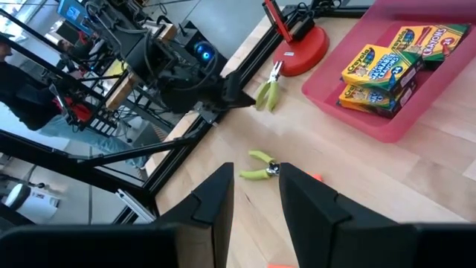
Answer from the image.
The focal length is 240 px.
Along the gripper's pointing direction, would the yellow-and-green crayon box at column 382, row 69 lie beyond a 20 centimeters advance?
Yes
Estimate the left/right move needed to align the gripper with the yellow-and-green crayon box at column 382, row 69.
Right: 0.227 meters
